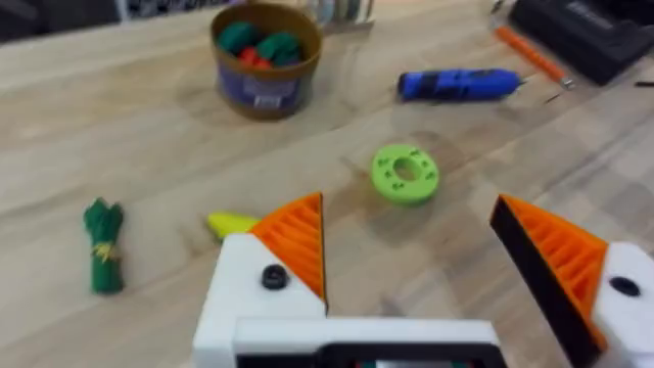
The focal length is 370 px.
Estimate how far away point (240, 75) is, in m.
0.445
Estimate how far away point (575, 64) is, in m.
0.712
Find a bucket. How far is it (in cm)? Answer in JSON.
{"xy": [264, 92], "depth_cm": 46.2}
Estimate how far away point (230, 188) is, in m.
0.449
